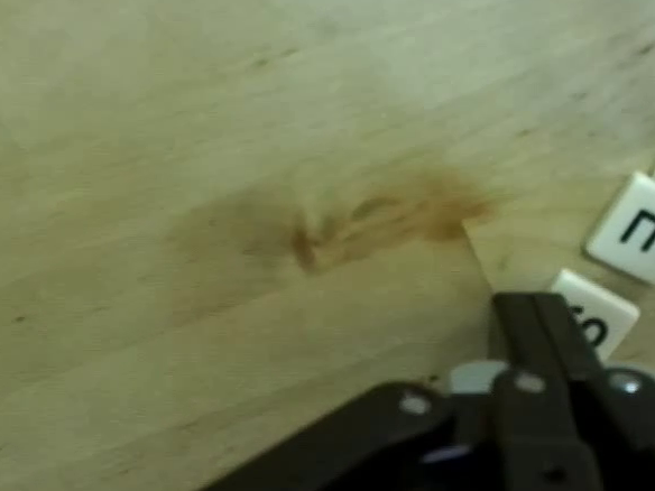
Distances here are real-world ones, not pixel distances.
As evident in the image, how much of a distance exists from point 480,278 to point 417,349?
0.02 metres

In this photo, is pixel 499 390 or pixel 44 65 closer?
pixel 499 390

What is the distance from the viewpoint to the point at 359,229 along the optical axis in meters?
0.17

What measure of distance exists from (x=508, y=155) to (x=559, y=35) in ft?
0.08

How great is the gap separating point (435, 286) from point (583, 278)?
0.03 m

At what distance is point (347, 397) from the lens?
0.19 m

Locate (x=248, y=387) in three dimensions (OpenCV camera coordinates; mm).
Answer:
(-18, 32, 187)

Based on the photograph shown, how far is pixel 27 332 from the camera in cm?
18.5

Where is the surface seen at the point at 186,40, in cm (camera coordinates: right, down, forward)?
(-2.6, -3.8, 15.4)

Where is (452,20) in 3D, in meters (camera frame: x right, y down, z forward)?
(0.023, -0.040, 0.148)

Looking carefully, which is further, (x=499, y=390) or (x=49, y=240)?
(x=49, y=240)

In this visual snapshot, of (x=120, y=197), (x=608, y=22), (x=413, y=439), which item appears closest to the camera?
(x=413, y=439)

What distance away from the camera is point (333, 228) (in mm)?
168

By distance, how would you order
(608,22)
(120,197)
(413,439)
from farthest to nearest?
(120,197)
(608,22)
(413,439)

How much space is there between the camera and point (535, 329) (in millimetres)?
146

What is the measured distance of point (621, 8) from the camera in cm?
14.4

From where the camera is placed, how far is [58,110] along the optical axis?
16.2cm

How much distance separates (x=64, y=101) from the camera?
161 mm

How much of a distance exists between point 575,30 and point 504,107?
0.02m

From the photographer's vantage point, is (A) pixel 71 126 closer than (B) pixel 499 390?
No

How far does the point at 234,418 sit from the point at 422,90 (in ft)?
0.29

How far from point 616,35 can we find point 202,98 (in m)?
0.08

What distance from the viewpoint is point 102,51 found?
6.14 inches
